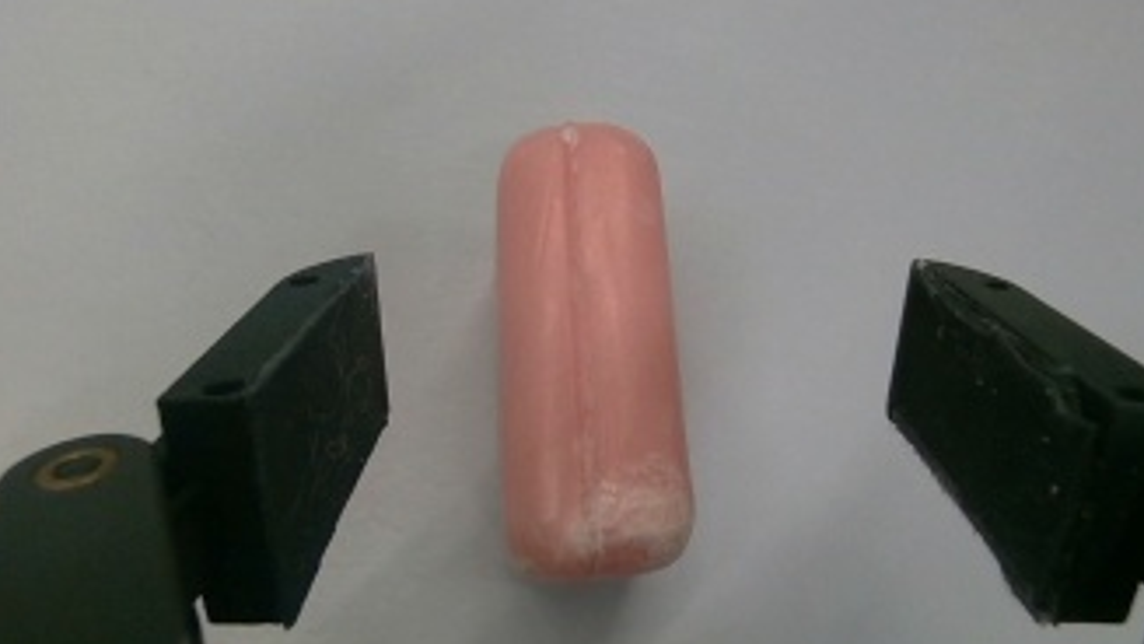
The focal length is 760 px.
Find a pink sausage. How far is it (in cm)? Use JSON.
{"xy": [599, 491], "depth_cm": 11.2}
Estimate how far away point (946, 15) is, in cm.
22.4
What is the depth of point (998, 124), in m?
0.21
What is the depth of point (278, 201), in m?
0.18
